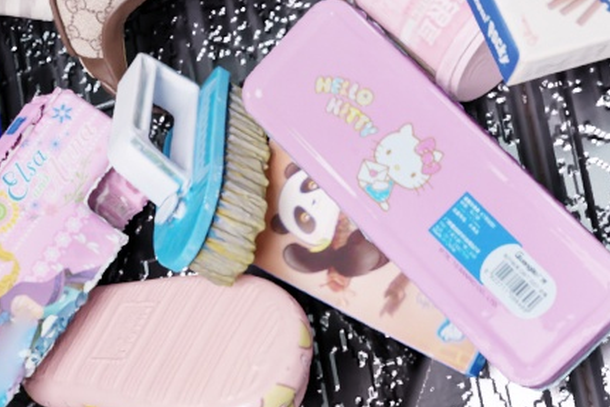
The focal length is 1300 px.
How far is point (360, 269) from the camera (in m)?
0.647
